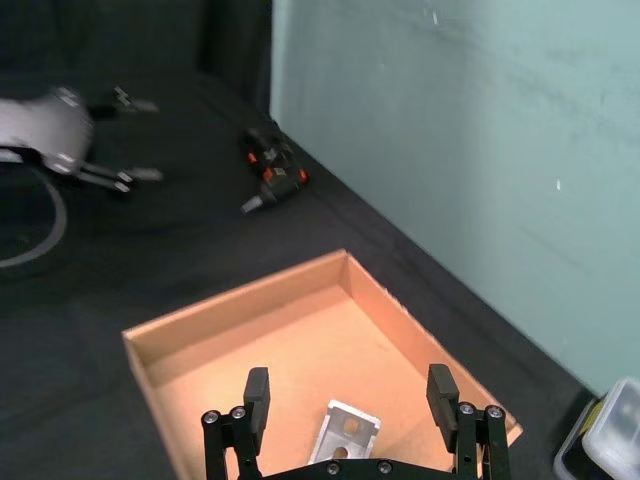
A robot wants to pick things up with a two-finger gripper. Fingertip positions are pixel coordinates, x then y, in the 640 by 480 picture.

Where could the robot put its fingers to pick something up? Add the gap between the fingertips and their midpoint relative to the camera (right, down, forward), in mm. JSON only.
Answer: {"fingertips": [[241, 160], [309, 166]], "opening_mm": 90, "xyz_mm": [-57, -102, 520]}

